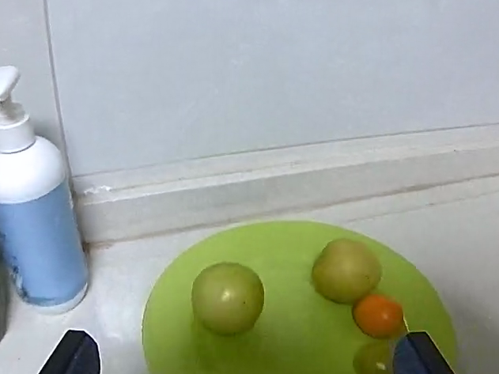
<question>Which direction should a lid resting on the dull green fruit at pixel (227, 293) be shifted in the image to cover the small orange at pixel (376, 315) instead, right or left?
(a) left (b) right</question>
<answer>b</answer>
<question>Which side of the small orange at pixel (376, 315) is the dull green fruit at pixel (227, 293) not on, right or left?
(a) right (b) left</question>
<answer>a</answer>
